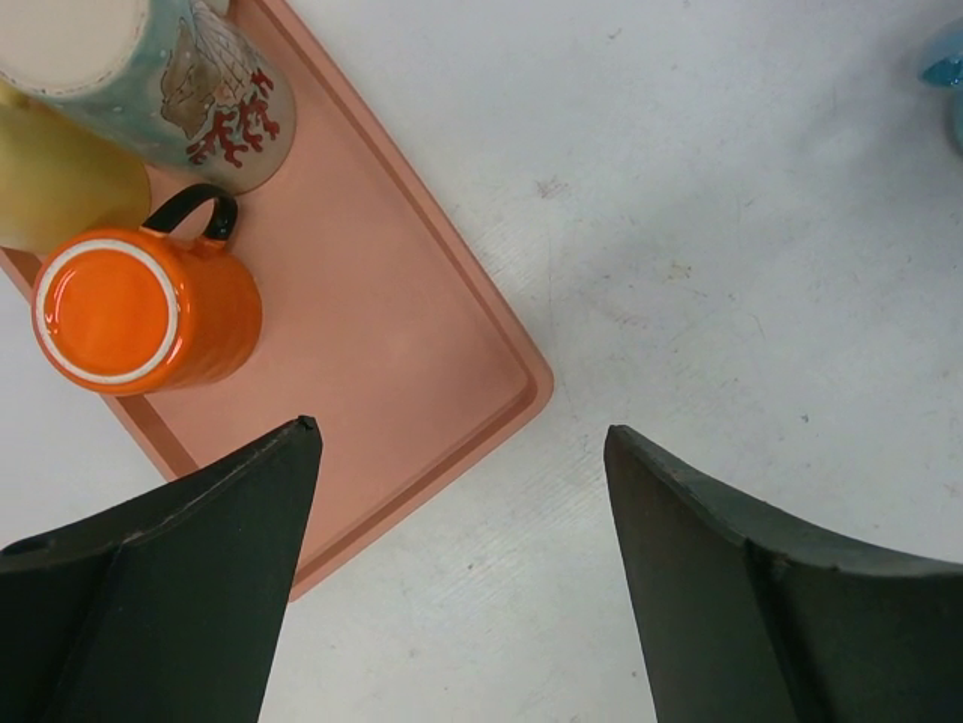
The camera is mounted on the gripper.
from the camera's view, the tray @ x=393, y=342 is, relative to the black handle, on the right.
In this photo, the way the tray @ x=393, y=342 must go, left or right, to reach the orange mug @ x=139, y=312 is left.
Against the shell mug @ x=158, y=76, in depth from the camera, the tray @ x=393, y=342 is farther.
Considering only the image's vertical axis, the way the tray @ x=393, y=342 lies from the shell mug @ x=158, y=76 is down.
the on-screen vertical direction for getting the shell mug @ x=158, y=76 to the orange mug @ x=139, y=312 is down
